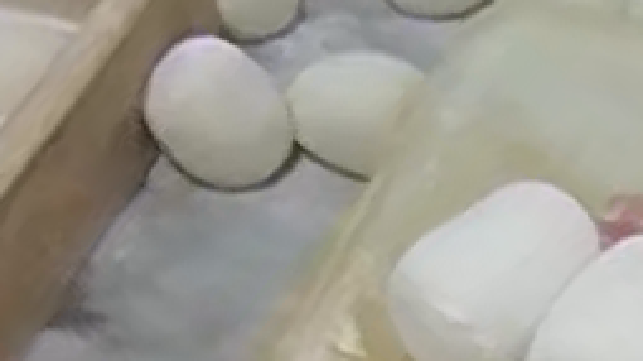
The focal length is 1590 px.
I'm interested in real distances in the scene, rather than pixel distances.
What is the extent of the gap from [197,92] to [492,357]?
25.4 centimetres

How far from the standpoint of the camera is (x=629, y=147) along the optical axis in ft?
1.800

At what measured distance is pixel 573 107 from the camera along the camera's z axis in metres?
0.564

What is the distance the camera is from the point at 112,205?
2.246ft

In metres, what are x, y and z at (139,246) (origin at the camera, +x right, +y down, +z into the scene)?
(-0.075, 0.027, 0.667)

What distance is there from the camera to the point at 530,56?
0.581 metres

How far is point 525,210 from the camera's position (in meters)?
0.474

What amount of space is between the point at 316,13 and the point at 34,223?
0.213 meters

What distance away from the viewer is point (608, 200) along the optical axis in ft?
1.751

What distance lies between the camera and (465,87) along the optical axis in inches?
22.51

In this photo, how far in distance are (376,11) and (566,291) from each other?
1.119 ft

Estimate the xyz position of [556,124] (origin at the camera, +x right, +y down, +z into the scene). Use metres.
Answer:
(0.083, -0.020, 0.558)

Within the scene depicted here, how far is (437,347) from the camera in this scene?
0.455 metres

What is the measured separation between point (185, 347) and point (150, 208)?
0.256ft

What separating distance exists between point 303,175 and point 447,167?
5.76 inches

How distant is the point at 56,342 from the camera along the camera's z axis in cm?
62.8

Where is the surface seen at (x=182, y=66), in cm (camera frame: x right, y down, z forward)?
(-5.7, -4.7, 67.3)
